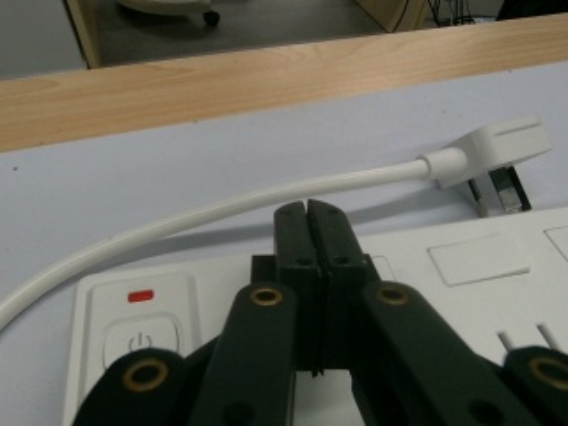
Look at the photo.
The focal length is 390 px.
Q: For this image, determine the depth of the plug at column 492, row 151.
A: 14.8cm
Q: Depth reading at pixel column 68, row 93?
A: 23.5cm
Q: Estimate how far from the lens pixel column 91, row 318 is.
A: 9.9cm
